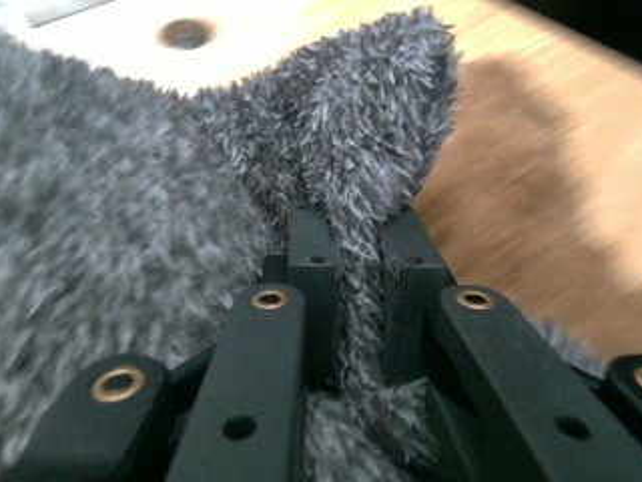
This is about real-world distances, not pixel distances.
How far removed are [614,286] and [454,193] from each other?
10.1cm

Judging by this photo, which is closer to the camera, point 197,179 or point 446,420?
point 446,420

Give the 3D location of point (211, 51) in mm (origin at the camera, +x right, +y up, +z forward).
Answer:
(-89, 154, 352)

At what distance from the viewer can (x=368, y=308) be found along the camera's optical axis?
0.304 feet

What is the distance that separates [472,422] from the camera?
7.0 centimetres

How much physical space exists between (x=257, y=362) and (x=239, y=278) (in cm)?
4.9

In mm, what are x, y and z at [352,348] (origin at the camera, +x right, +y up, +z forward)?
(6, -22, 91)

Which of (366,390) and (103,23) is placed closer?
(366,390)

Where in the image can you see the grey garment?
(97, 201)

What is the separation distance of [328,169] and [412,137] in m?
0.022

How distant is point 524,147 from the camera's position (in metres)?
0.294

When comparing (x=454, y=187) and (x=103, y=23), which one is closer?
(x=454, y=187)

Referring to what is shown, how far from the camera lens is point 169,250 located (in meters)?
0.107

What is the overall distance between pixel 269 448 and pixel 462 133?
290 mm

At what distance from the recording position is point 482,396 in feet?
0.198

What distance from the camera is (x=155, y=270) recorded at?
0.336 feet

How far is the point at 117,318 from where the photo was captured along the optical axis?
3.77 inches

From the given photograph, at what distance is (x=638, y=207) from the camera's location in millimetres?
267
